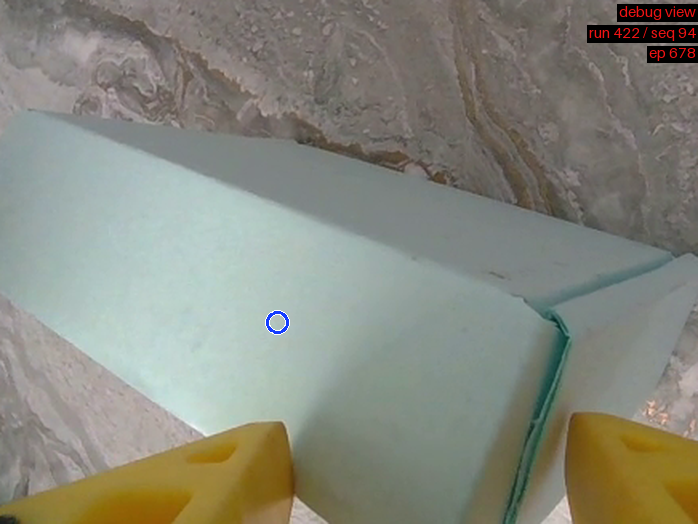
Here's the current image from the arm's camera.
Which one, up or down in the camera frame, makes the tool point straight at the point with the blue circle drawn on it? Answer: up
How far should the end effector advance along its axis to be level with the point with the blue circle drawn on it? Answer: 16 millimeters
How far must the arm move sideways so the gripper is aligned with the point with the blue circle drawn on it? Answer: left by 25 millimeters
